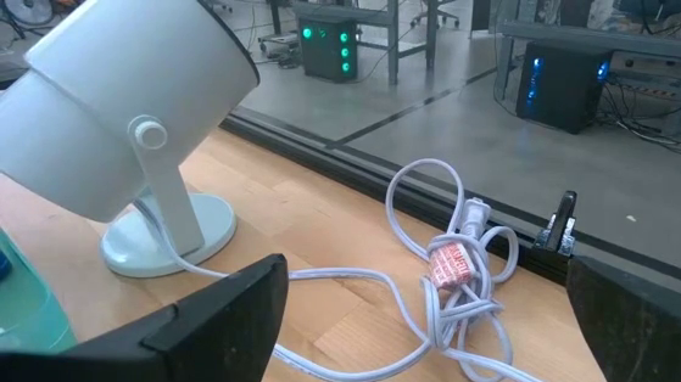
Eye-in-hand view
Query: How far up or down in the gripper frame must the TCP shift to be aligned with the white lamp at (141, 73)? Report lengths in centimeters. Count up as positive.
Result: +5.6
Query: To get my fingers lined up with the white lamp at (141, 73), which way and how far do I move sideways? Report lengths in centimeters. Use signs: + is right.
Result: -16.2
Query: By how much should the gripper move forward to bring its tips level with the white lamp at (141, 73)? Report lengths in centimeters.
Result: 15.9
